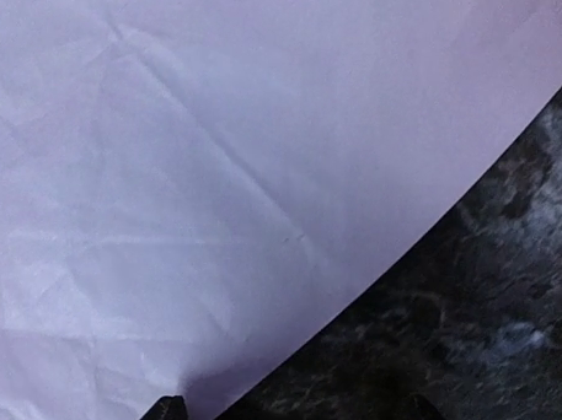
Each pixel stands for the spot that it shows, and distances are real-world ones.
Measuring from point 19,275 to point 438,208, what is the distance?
4.47 inches

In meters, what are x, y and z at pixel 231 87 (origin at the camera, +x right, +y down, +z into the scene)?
(-0.011, -0.028, 0.094)

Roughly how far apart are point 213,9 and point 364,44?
0.037 m

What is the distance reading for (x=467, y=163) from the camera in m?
0.089

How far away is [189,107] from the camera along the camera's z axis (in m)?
0.095

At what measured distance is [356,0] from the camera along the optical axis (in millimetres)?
89

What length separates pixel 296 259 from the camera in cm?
9.5

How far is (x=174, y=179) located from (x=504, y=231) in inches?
3.11

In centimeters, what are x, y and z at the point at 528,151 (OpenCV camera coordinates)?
(5.8, -1.4, 8.7)

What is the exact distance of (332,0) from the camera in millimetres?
90

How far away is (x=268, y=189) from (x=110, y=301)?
5.1 cm

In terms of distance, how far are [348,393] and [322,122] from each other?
2.58 inches

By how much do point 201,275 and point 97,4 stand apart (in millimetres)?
76

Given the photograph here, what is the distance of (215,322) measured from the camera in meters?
0.098

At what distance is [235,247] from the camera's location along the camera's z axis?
3.79 inches

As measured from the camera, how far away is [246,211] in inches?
3.76

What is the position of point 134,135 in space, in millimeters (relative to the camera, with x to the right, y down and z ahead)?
(-36, -18, 97)

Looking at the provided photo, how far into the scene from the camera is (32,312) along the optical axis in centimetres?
10.5
